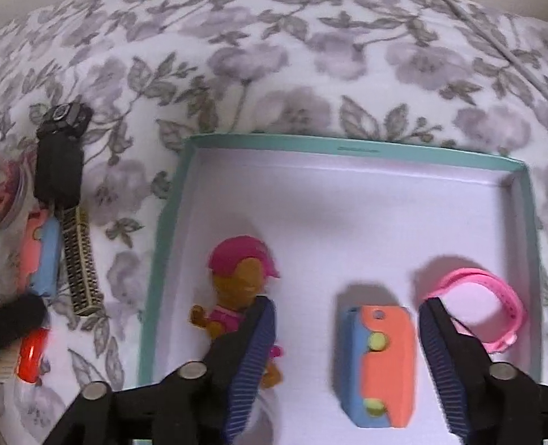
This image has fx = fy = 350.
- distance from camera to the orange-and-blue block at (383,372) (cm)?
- Looks like 16.7 cm.
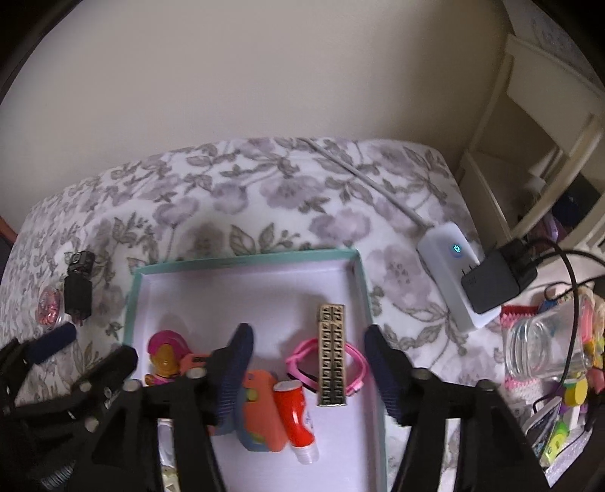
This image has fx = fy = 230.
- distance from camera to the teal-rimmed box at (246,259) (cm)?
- Looks like 20.8 cm.
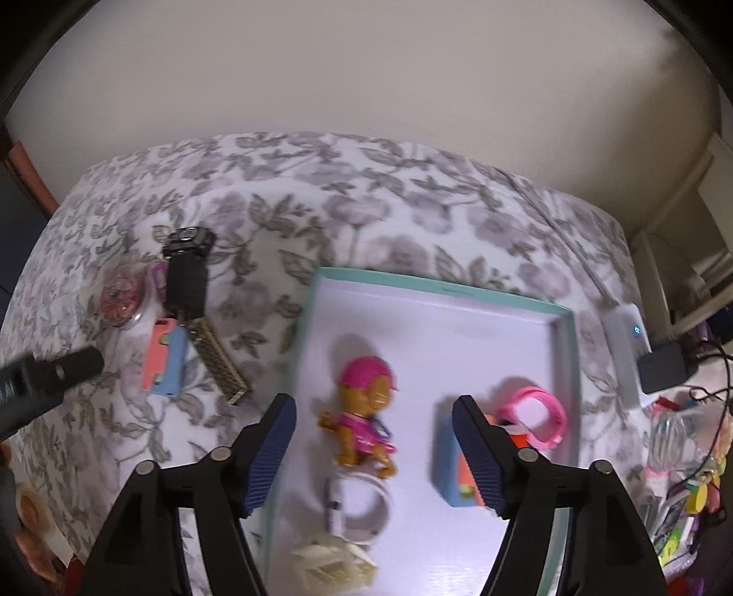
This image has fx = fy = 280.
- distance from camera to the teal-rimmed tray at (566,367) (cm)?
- Looks like 20.8 cm.
